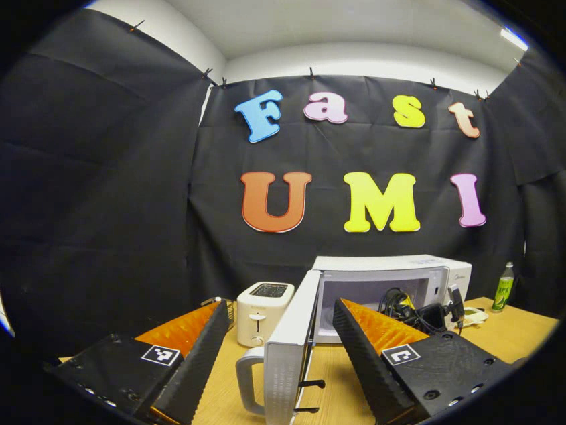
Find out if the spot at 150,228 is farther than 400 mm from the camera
yes

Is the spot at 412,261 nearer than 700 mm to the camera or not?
yes

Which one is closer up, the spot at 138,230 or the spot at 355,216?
spot at 138,230

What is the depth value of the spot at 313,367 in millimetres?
330

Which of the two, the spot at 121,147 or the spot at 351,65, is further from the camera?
spot at 351,65

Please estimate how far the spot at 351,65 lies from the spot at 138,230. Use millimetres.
1723

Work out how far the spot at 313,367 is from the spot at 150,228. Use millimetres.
735

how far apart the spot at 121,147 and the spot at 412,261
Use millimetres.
1020

